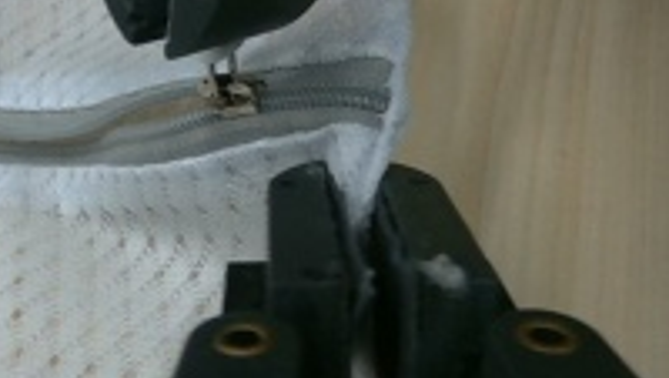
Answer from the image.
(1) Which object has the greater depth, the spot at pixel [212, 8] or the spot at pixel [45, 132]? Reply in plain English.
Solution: Between the spot at pixel [45, 132] and the spot at pixel [212, 8], the one that lies farther from the camera is the spot at pixel [45, 132].
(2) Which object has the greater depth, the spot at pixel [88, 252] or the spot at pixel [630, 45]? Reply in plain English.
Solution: Between the spot at pixel [630, 45] and the spot at pixel [88, 252], the one that lies farther from the camera is the spot at pixel [630, 45].
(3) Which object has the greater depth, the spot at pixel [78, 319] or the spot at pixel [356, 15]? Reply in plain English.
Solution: Between the spot at pixel [356, 15] and the spot at pixel [78, 319], the one that lies farther from the camera is the spot at pixel [356, 15].
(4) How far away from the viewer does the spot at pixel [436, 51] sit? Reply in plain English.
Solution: In this image, the depth of the spot at pixel [436, 51] is roughly 16.0 centimetres.
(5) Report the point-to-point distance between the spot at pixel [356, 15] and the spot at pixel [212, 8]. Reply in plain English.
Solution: The estimated distance from the spot at pixel [212, 8] to the spot at pixel [356, 15] is 5.6 centimetres.
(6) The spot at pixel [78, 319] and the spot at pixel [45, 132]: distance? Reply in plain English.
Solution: Between the spot at pixel [78, 319] and the spot at pixel [45, 132], the distance is 4.9 centimetres.
